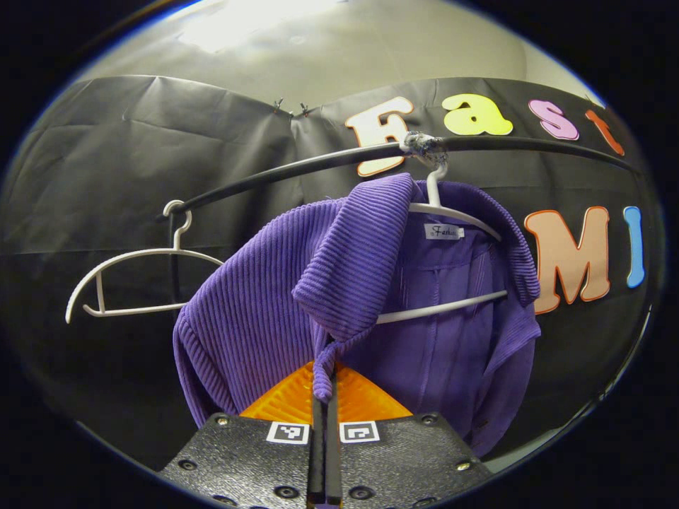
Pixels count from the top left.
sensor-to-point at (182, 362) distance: 10.3 cm
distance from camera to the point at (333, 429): 6.3 cm
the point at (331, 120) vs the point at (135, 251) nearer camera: The point at (135, 251)
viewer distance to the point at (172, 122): 37.8 cm
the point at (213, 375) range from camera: 10.6 cm
